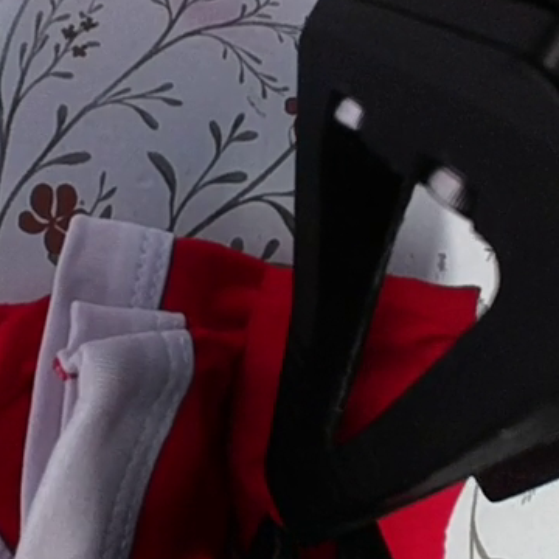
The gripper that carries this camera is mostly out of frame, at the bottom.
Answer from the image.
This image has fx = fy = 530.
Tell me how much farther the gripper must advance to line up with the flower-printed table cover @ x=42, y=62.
about 0.055 metres
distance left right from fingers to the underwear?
0.038 metres left
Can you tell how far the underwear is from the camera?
about 0.066 metres
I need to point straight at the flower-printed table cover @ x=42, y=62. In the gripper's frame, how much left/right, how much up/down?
0.065 metres left, 0.084 metres up
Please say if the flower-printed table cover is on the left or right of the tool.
left
